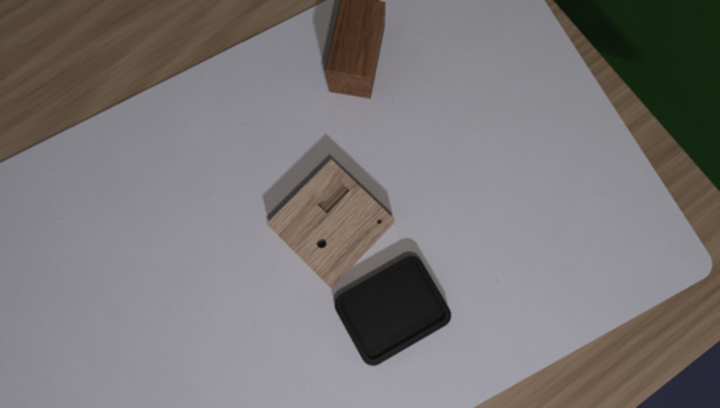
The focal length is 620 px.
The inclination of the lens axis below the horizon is 79°.
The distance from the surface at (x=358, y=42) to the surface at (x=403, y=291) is 23cm.
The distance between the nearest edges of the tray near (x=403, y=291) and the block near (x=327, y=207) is 1cm.
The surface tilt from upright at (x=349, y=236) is 90°.
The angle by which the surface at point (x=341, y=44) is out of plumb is 90°.
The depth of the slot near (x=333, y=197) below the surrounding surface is 1cm.
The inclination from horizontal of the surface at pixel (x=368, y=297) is 0°.
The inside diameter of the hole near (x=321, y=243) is 1cm.
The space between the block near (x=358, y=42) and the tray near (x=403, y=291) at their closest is 16cm.
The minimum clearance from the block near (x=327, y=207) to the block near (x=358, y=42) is 7cm.
